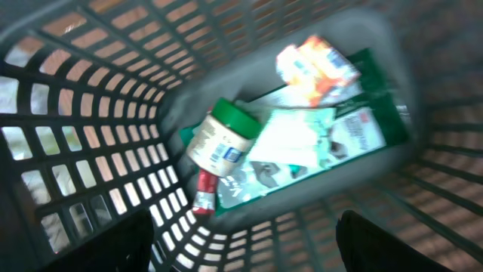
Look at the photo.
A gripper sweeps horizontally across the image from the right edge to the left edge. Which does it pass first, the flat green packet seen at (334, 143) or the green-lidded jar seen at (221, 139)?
The flat green packet
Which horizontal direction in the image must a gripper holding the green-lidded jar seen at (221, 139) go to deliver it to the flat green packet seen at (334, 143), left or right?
Right
